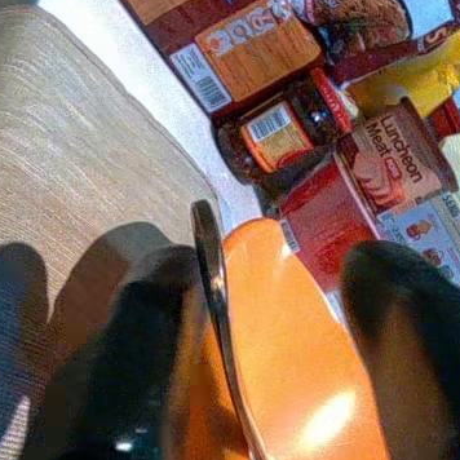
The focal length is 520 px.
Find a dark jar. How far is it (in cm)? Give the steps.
Location: (310, 115)
Endpoints: (229, 165), (341, 93)
Span in pixels = sqrt((341 - 229)^2 + (165 - 93)^2) = 133 px
Real span: about 11.2 cm
Depth = focal length * real span / span in pixels = 520 * 11.2 / 133 = 43.8 cm
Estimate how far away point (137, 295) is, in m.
0.080
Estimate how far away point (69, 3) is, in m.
0.310
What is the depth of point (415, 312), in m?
0.075
